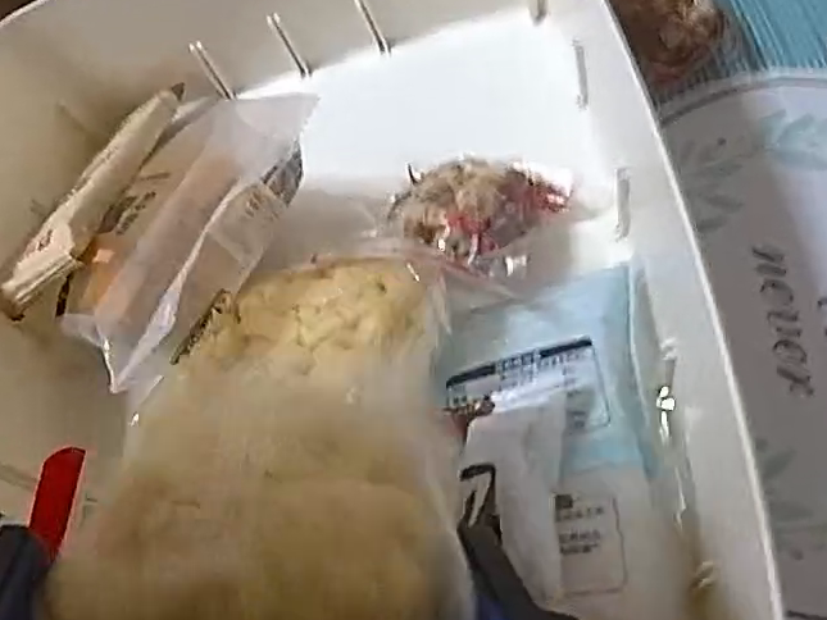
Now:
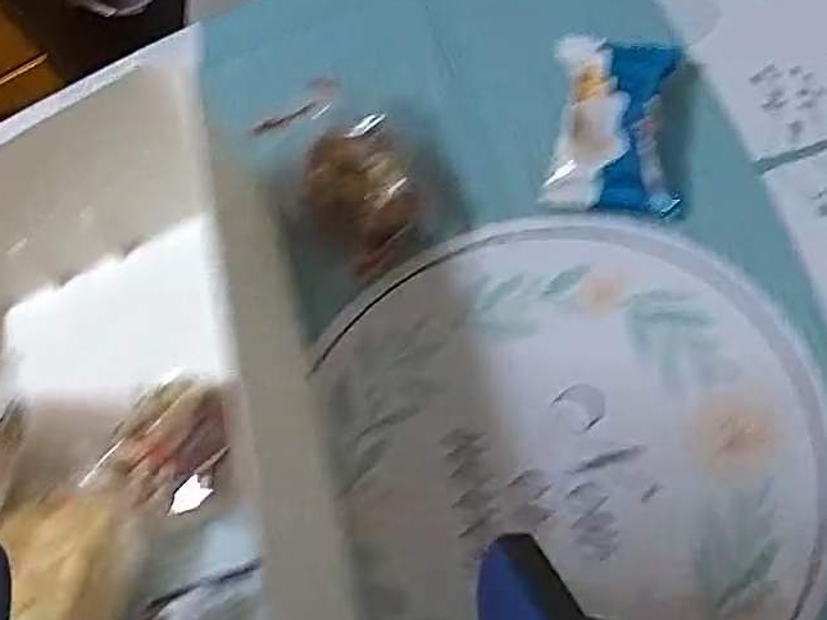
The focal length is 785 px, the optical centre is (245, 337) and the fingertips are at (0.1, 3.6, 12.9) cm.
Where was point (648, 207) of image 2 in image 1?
out of view
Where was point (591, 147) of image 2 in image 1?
out of view
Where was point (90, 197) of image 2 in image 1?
out of view
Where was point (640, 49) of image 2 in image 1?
out of view
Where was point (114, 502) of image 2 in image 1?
[418, 265]
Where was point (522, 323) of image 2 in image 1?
[817, 158]
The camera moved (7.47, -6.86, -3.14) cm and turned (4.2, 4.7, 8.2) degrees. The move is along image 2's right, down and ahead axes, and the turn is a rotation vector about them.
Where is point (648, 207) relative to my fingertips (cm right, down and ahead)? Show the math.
Match in image 1: out of view, so can't triangulate
Estimated depth ≈ 25.9 cm
Right of the camera ≈ 14.9 cm
Down from the camera ≈ -4.8 cm
From the fingertips = (right, down, depth) - fingertips = (14.9, -4.8, 25.9) - (0.1, 3.6, 12.9) = (14.8, -8.4, 13.0) cm
Would the fingertips close on that exact spot? no
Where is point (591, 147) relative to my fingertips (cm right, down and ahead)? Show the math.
Match in image 1: out of view, so can't triangulate
Estimated depth ≈ 26.6 cm
Right of the camera ≈ 12.9 cm
Down from the camera ≈ -7.0 cm
From the fingertips = (right, down, depth) - fingertips = (12.9, -7.0, 26.6) - (0.1, 3.6, 12.9) = (12.8, -10.6, 13.7) cm
Would the fingertips close on that exact spot? no
